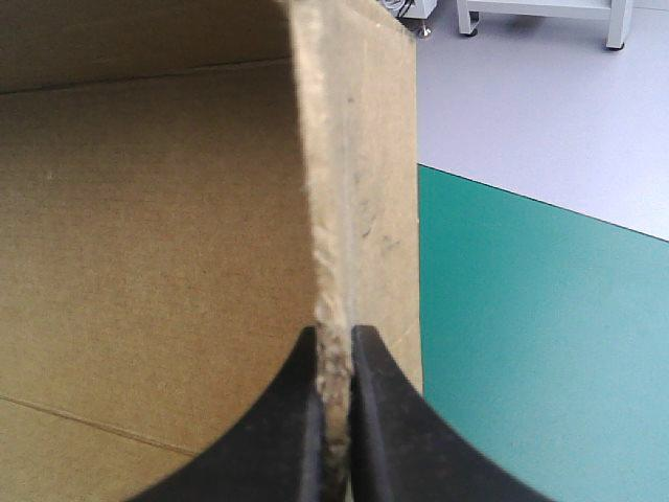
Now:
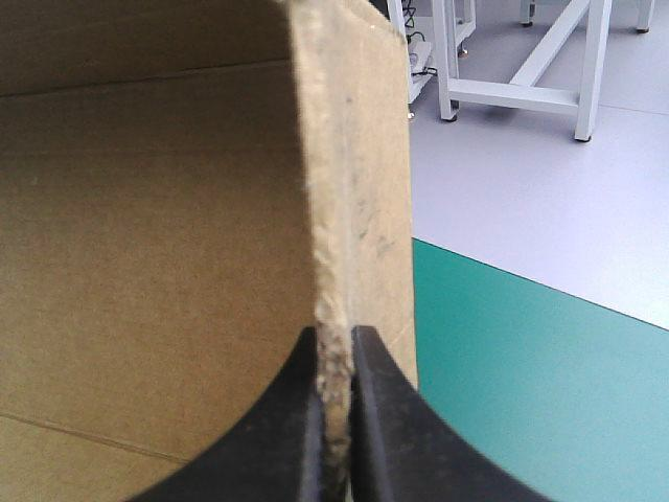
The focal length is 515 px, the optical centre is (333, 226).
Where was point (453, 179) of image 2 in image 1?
[473, 99]
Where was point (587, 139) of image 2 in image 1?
[621, 47]
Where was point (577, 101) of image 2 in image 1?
[609, 4]
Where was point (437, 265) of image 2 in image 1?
[447, 192]
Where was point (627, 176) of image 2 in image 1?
[663, 85]
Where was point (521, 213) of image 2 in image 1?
[546, 133]
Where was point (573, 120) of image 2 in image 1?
[605, 26]
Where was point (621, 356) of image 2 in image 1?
[655, 285]
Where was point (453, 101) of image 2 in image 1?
[472, 13]
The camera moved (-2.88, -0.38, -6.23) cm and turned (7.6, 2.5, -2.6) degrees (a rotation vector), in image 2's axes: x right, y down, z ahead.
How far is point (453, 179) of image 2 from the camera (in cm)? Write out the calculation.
Same point in image 1: (473, 99)
Lens distortion: small
Corrected for the turn = (473, 99) rotated by (-7.6, -2.5, 2.6) degrees = (450, 176)
Parallax in x = 450 − 453 = -3 px, too small to triangulate
Depth ≈ 235.8 cm
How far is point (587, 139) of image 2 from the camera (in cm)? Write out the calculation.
Same point in image 1: (621, 47)
Lens distortion: small
Corrected for the turn = (621, 47) rotated by (-7.6, -2.5, 2.6) degrees = (589, 136)
Parallax in y = 136 − 139 = -3 px, too small to triangulate
Depth ≈ 236.5 cm
